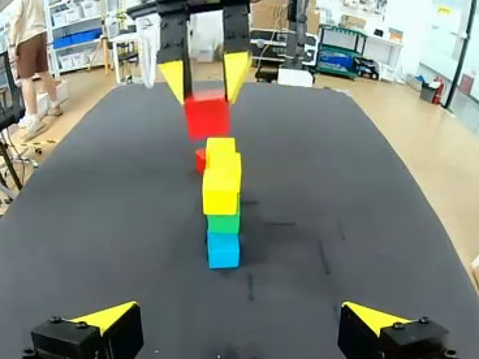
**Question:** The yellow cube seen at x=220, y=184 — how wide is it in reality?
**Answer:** 1.2 inches

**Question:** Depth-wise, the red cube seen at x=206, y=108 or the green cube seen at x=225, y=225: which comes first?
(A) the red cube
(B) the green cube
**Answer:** (A) the red cube

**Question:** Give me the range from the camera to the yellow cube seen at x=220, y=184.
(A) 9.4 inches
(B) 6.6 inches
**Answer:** (A) 9.4 inches

